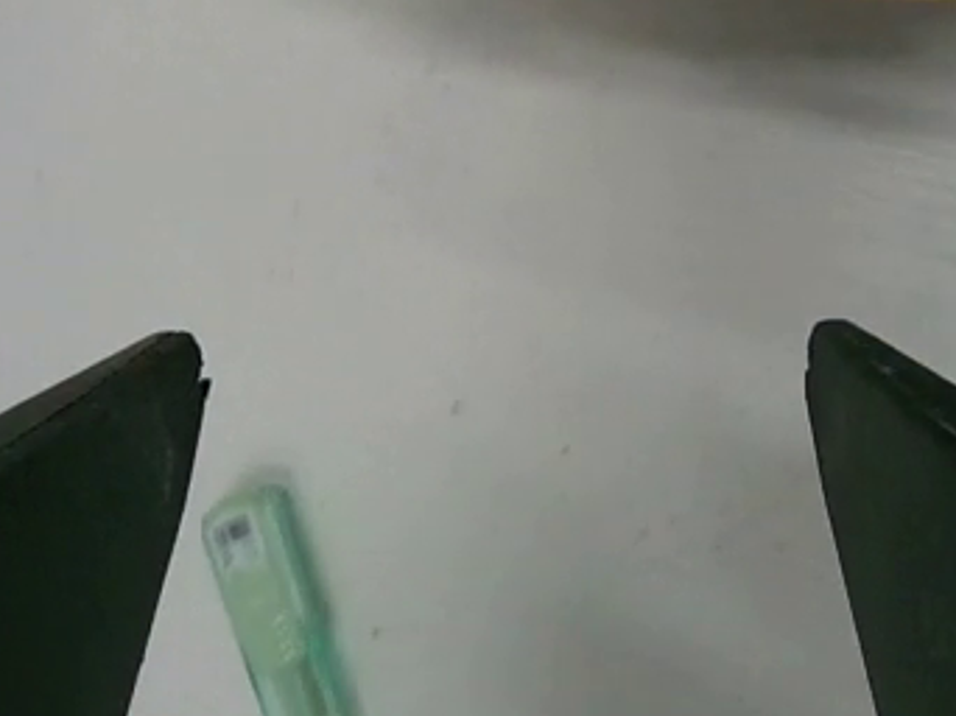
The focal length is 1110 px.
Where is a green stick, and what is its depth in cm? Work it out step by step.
Location: (286, 689)
Endpoints: (245, 659), (333, 631)
Size in pixels = sqrt((333 - 245)^2 + (659 - 631)^2) = 92 px
True size: about 2.4 cm
Distance from the camera = focal length * true size / size in pixels = 1110 * 2.4 / 92 = 29.0 cm
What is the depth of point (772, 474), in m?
0.249
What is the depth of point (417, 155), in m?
0.304
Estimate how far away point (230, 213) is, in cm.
32.9
